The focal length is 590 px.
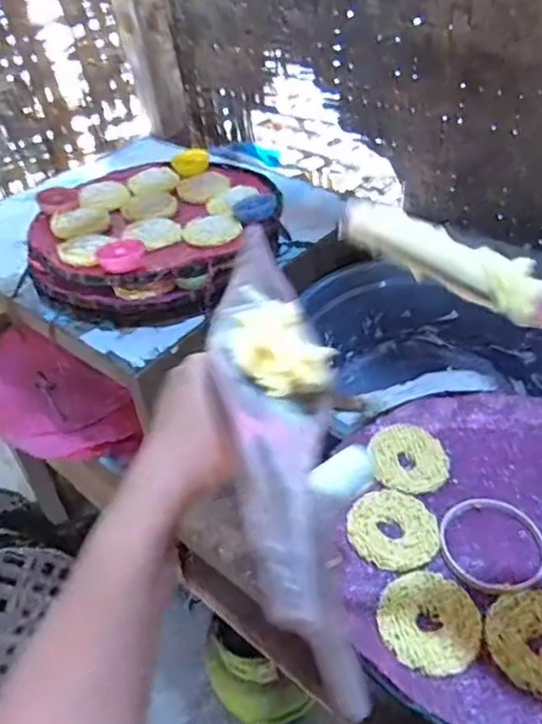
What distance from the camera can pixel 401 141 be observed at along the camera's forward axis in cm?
113.7

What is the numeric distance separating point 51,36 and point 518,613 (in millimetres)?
1400

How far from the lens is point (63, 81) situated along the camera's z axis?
132.9 centimetres

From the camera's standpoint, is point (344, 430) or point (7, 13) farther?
point (7, 13)

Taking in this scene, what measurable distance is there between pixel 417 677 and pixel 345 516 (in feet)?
0.46

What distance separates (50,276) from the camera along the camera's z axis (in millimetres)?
771

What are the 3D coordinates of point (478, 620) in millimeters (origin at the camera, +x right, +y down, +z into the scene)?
(165, 203, 472)

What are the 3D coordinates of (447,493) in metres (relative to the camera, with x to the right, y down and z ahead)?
(0.170, 0.124, 0.566)

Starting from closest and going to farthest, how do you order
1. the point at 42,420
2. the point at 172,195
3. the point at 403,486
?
the point at 403,486 → the point at 172,195 → the point at 42,420

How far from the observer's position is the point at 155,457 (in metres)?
0.33

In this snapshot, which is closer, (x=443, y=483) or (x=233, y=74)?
(x=443, y=483)

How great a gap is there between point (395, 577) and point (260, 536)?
0.986 ft

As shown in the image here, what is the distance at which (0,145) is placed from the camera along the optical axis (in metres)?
1.29

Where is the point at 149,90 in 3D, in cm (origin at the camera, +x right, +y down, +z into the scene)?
(-30.1, -67.6, 143.1)

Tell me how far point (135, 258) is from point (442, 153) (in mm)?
669

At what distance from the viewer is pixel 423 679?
1.459 feet

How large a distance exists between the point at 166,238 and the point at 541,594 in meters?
0.60

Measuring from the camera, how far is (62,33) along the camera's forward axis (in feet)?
4.21

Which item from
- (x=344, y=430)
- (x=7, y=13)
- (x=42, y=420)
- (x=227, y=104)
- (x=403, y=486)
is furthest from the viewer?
(x=227, y=104)

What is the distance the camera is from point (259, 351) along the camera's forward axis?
0.29 metres

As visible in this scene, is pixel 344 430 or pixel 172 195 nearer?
pixel 344 430

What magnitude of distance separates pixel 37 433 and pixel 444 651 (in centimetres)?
75.4

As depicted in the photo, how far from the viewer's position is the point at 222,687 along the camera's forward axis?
1.24 metres
